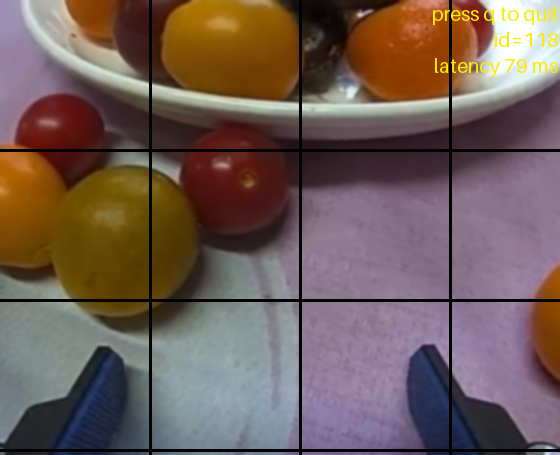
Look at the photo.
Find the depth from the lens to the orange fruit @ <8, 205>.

4.9 inches.

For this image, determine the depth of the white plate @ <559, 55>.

6.0 inches.

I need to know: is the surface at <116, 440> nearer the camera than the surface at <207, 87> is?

Yes.

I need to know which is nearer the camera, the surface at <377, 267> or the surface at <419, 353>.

The surface at <419, 353>.

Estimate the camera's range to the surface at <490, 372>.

4.8 inches.

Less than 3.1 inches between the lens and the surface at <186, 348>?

No.

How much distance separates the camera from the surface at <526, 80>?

5.5 inches.

